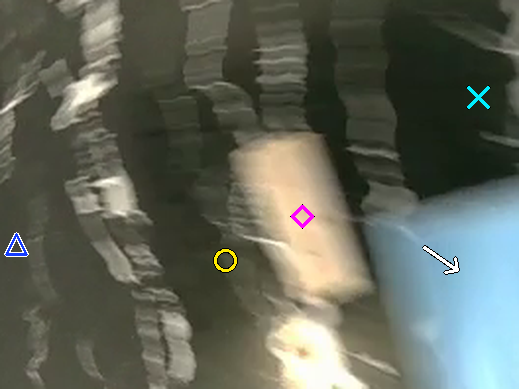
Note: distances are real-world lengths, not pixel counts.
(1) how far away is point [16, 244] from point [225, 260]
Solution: about 8.7 cm
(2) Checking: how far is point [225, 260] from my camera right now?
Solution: about 27.8 cm
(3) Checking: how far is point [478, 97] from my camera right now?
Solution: about 25.5 cm
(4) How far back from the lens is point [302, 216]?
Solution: about 25.9 cm
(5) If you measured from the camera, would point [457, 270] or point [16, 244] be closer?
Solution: point [457, 270]
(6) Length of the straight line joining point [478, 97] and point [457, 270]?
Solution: about 5.6 cm
